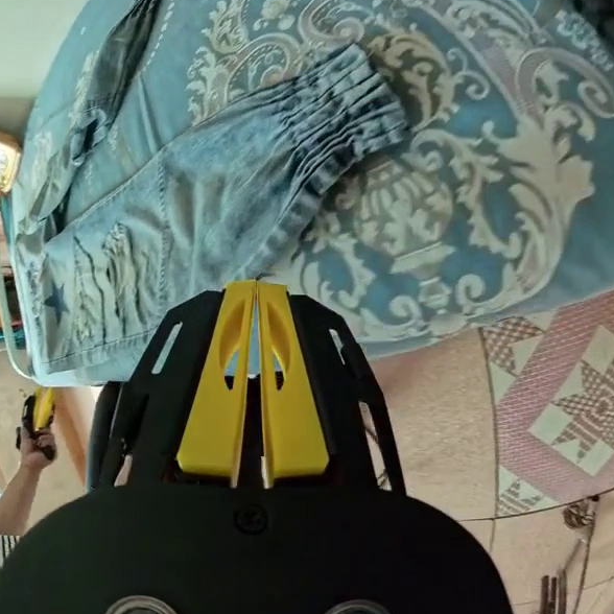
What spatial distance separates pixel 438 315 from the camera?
21.0 centimetres

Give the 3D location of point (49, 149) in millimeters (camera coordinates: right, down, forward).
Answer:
(-688, -435, 525)

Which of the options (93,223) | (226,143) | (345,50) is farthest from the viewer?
(93,223)

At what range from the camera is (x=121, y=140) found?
0.357 m

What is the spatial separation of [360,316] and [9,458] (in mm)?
3731

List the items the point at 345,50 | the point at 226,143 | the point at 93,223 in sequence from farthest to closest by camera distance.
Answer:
the point at 93,223 → the point at 226,143 → the point at 345,50

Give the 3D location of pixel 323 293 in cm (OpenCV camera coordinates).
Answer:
(1.3, -1.1, 24.1)

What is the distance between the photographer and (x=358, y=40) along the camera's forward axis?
0.188m

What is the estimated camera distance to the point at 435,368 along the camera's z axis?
0.754m

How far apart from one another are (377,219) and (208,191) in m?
0.181

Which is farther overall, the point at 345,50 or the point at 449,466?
the point at 449,466

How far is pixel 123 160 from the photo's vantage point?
1.176ft

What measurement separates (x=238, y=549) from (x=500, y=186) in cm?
22.6

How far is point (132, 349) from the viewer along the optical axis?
1.310ft

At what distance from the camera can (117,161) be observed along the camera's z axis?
369 millimetres

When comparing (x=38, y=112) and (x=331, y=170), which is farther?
(x=38, y=112)

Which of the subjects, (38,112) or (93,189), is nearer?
(93,189)

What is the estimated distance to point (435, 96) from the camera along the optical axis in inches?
6.87

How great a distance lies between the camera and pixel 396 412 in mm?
832

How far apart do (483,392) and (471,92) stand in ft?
2.431

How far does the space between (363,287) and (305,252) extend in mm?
57

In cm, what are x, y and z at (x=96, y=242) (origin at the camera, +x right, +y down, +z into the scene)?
(-36.4, -11.2, 41.8)

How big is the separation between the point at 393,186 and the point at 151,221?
295 mm
